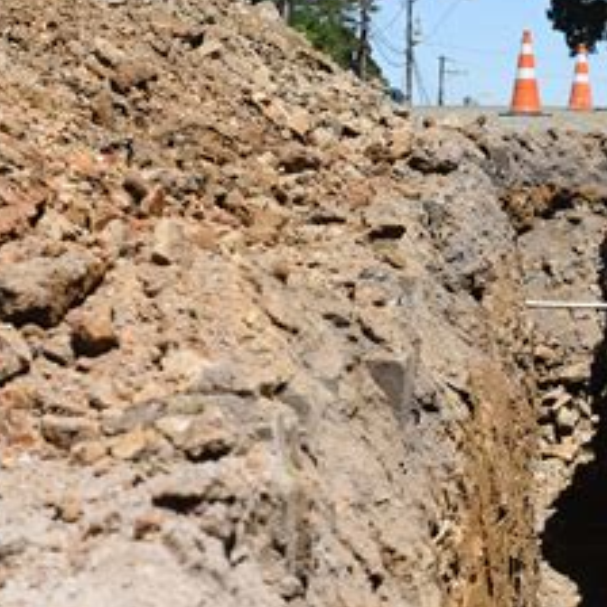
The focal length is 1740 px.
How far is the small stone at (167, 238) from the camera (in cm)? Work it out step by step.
Endpoints: (167, 217), (167, 265)
Physical span ≈ 15.5 cm
Span in pixels = 265 - 217 = 48 px
Distance = focal length * physical span / span in pixels = 1740 * 15.5 / 48 = 561.9 cm
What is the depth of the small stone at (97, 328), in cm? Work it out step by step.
Endpoints: (94, 306), (94, 357)
Physical span ≈ 13.9 cm
Span in pixels = 357 - 306 = 51 px
Distance = focal length * physical span / span in pixels = 1740 * 13.9 / 51 = 474.2 cm
